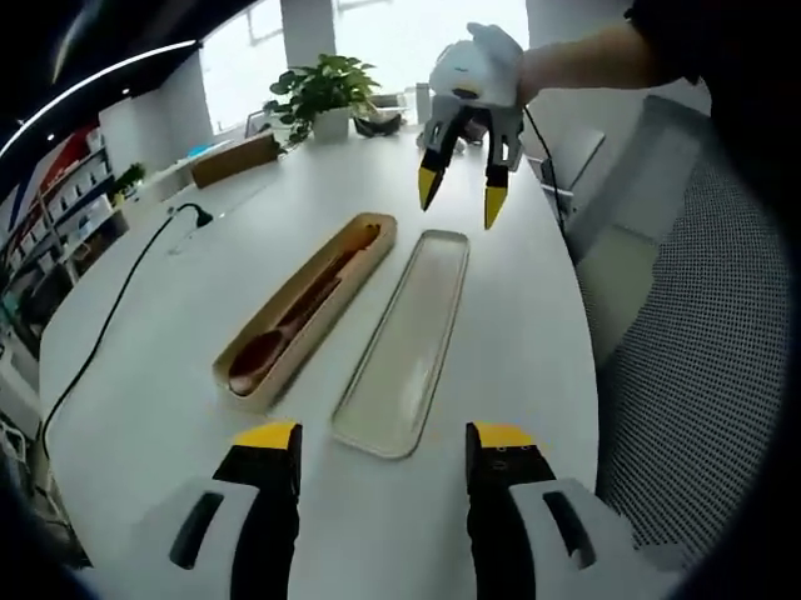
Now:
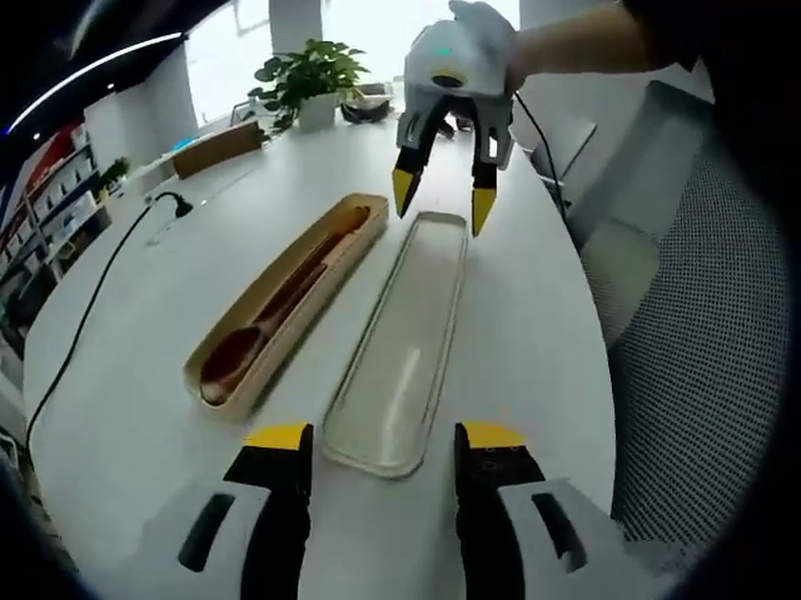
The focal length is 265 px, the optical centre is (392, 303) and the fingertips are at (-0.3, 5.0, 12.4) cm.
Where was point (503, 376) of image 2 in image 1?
[494, 375]
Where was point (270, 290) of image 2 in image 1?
[291, 299]
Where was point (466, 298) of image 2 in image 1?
[465, 305]
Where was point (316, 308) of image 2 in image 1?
[331, 315]
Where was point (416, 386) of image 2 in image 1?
[415, 383]
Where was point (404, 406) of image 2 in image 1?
[404, 399]
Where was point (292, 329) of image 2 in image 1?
[310, 333]
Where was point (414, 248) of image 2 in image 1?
[419, 262]
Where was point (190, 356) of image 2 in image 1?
[220, 355]
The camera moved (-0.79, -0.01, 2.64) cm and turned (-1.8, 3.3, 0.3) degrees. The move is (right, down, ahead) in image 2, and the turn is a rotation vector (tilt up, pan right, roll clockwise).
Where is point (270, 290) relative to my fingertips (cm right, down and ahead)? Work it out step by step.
Same point in image 1: (291, 299)
Lens distortion: small
With the camera's turn undone = (291, 299) rotated by (1.8, -3.3, -0.3) degrees = (273, 291)
Parallax in x = 273 - 270 = 3 px, too small to triangulate
Depth ≈ 19.0 cm
Right of the camera ≈ -9.4 cm
Down from the camera ≈ -1.0 cm
Offset = (right, down, depth) - fingertips = (-9.4, -1.0, 19.0) - (-0.3, 5.0, 12.4) = (-9.1, -6.0, 6.6) cm
Would closing now pinch that exact spot? no
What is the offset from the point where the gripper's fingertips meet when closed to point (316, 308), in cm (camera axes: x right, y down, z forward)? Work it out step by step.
Same point in image 1: (331, 315)
Lens distortion: small
With the camera's turn undone = (331, 315) rotated by (1.8, -3.3, -0.3) degrees = (315, 307)
Parallax in x = 315 - 316 = -1 px, too small to triangulate
Depth ≈ 18.3 cm
Right of the camera ≈ -5.4 cm
Down from the camera ≈ 0.3 cm
Offset = (right, down, depth) - fingertips = (-5.4, 0.3, 18.3) - (-0.3, 5.0, 12.4) = (-5.1, -4.7, 5.9) cm
Would closing now pinch that exact spot? no
